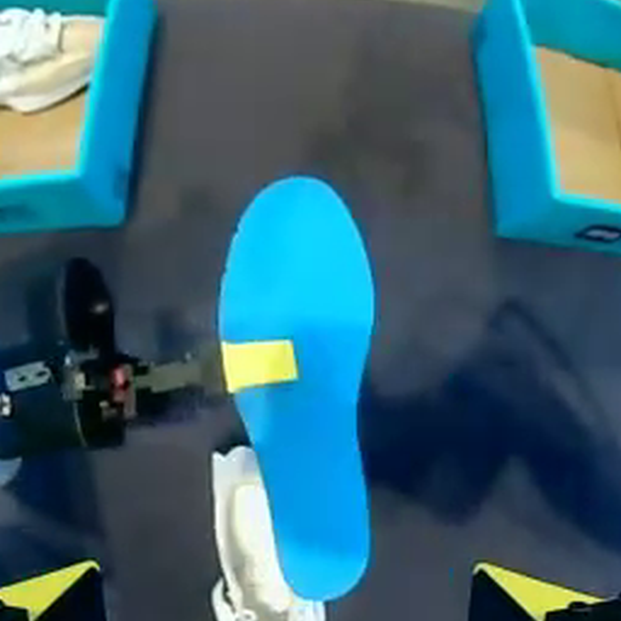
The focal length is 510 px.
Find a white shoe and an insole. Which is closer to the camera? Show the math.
White shoe: pixel (25, 59), depth: about 42.2 cm
Insole: pixel (294, 277), depth: about 28.7 cm
Comparison: 28.7 < 42.2
Closer: insole
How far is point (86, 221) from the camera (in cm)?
49.3
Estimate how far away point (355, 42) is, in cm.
51.6
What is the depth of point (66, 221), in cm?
48.8
